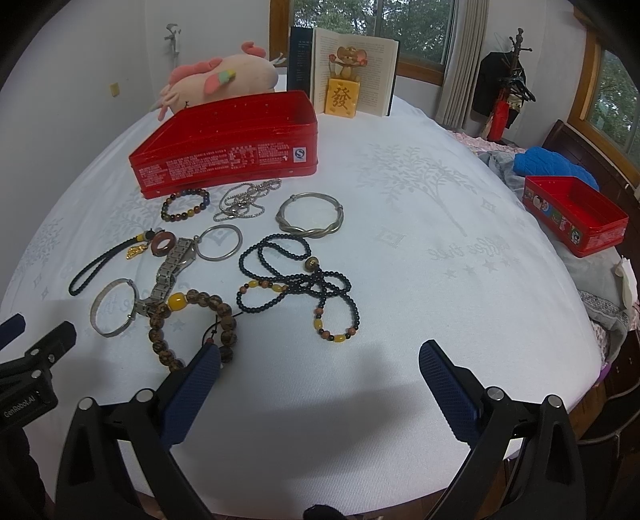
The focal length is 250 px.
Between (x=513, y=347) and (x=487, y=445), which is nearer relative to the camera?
(x=487, y=445)

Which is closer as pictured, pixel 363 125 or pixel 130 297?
pixel 130 297

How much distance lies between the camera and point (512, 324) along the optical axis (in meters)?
0.167

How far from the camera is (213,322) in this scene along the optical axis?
0.552ft

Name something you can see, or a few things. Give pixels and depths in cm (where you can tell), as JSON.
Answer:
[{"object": "open book", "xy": [378, 73], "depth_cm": 39.8}, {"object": "twisted silver bangle", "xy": [310, 218]}]

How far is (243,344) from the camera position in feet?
0.518

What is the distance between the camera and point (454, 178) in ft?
1.026

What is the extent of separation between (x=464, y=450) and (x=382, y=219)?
21.8 cm

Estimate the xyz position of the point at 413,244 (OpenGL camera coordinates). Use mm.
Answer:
(89, 27, -220)

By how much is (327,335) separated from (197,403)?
0.099 meters

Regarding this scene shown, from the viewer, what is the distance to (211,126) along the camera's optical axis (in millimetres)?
394

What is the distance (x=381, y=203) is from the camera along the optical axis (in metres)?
0.257

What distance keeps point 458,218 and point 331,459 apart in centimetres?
27.0

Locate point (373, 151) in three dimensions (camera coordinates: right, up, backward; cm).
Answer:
(8.4, 18.9, -34.4)

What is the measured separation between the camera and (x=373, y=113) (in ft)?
1.613

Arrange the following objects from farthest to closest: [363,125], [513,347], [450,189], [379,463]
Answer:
[363,125], [450,189], [513,347], [379,463]

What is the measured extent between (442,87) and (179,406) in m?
2.424

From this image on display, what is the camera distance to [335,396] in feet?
0.454
